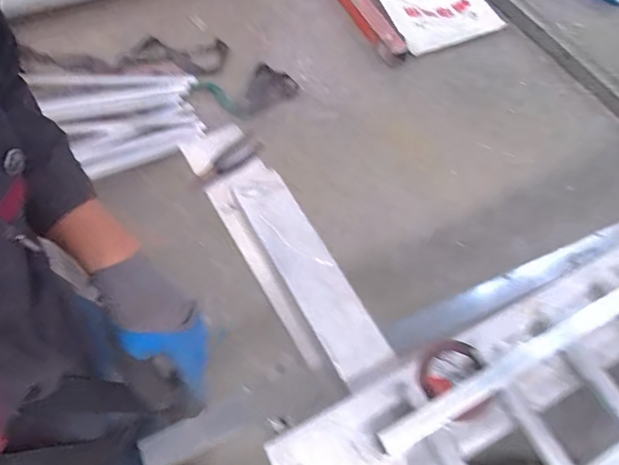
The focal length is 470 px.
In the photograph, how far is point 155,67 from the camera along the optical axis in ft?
5.967

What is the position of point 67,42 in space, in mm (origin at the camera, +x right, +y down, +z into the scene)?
(-951, -746, 1850)

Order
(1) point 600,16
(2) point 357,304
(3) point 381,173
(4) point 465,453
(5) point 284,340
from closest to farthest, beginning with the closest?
1. (4) point 465,453
2. (2) point 357,304
3. (5) point 284,340
4. (3) point 381,173
5. (1) point 600,16

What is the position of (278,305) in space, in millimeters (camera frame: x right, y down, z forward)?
(-59, 140, 903)

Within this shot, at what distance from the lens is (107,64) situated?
1820 millimetres

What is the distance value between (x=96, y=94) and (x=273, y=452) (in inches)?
61.70

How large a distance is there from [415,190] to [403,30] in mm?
721

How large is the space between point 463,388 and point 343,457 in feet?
0.663

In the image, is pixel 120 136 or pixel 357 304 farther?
pixel 120 136

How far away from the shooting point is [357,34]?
6.013 feet

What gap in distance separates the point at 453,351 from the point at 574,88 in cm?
147.3

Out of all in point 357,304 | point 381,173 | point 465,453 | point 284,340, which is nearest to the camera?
point 465,453

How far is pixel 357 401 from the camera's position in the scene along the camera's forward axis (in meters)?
0.707

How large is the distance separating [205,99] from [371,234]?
0.780 metres

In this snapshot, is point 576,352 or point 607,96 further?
point 607,96

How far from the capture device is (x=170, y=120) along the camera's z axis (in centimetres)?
169.5

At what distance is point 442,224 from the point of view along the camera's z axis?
5.039 feet

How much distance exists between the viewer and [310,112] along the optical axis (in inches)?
68.97

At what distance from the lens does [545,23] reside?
1.762 m

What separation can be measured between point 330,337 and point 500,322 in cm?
28.4

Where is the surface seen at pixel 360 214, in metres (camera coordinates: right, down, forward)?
(0.180, -0.063, 1.664)

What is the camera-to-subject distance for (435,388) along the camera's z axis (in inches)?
27.88

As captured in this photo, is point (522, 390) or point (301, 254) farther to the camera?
point (301, 254)
